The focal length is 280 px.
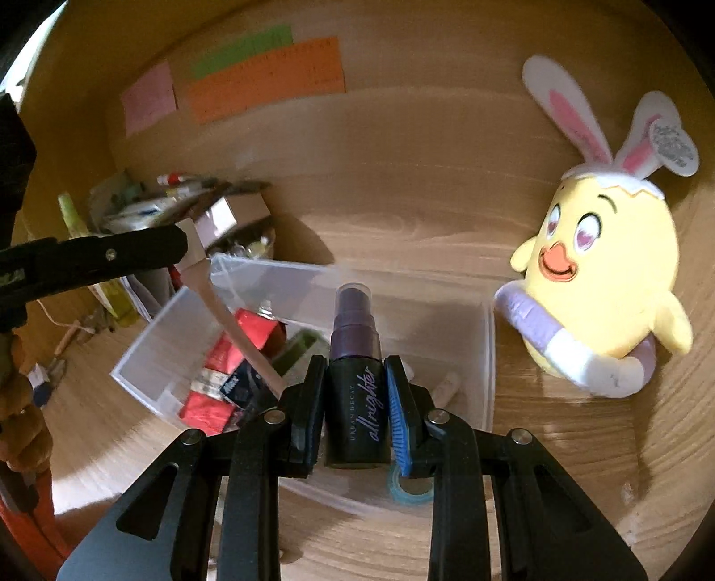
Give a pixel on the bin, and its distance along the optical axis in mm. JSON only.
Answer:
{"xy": [487, 358], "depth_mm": 145}

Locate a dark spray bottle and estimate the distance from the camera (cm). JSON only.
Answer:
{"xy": [358, 385], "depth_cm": 10.0}

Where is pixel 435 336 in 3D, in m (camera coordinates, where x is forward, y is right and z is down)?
(0.230, 0.072, 0.034)

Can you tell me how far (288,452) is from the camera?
2.69 inches

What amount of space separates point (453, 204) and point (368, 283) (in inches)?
5.42

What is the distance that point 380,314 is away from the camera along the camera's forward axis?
234mm

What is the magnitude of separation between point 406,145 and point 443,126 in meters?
0.04

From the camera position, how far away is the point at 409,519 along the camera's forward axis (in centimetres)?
13.7

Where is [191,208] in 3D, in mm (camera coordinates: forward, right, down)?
(259, -179, -98)

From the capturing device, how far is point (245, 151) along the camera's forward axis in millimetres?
286

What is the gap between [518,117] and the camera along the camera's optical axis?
181 mm

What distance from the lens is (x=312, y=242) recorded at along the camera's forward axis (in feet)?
1.15

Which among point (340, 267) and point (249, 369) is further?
point (340, 267)

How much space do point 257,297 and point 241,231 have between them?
0.09 meters

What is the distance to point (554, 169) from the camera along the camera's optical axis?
198 millimetres

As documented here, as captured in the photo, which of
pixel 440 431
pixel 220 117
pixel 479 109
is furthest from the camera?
pixel 220 117

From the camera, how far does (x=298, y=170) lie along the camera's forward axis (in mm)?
290

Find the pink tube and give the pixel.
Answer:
[233, 322]

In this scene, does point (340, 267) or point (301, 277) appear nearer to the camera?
point (301, 277)
